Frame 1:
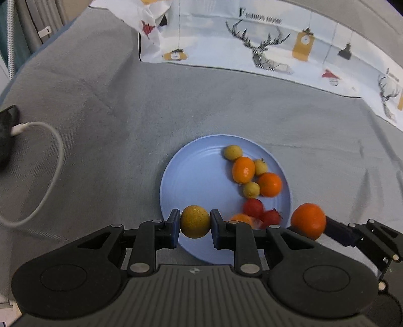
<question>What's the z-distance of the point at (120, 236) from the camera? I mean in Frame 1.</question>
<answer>It's about 8.5 cm away.</answer>
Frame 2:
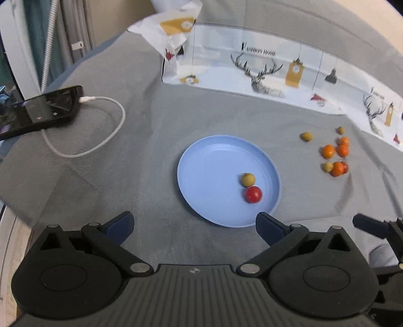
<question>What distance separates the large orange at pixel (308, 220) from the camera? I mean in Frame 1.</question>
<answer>I'd say 14.3 cm.</answer>
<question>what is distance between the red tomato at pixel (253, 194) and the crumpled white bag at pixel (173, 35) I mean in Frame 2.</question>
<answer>About 51.4 cm apart.</answer>
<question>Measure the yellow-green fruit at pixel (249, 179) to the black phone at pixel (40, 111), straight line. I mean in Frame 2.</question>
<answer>My estimate is 36.5 cm.</answer>
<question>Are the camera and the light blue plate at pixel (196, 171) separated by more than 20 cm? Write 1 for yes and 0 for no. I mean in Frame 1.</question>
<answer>1</answer>
